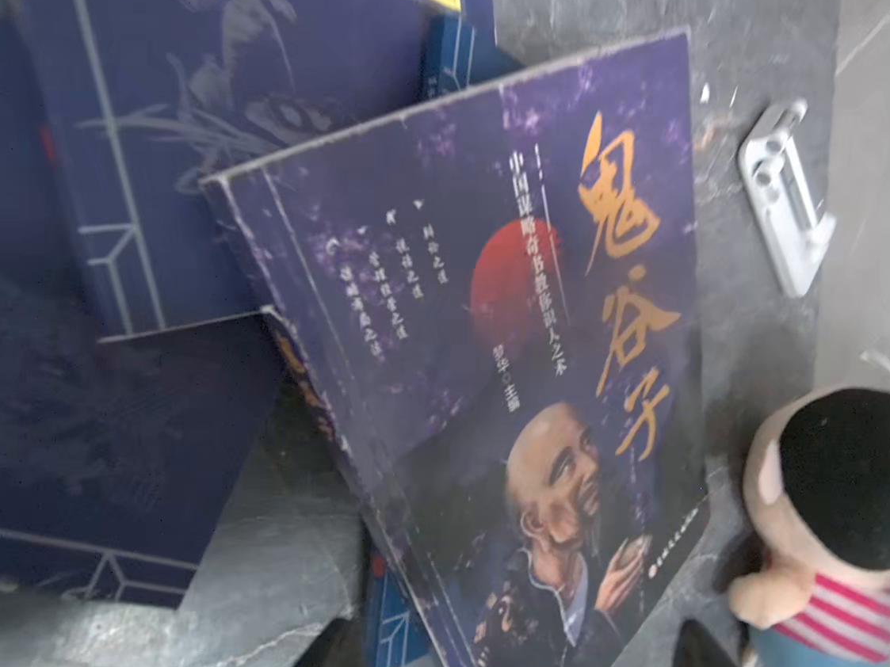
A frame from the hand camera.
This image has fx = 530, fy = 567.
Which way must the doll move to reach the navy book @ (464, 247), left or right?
left
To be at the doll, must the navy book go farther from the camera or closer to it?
farther
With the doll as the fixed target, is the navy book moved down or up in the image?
down
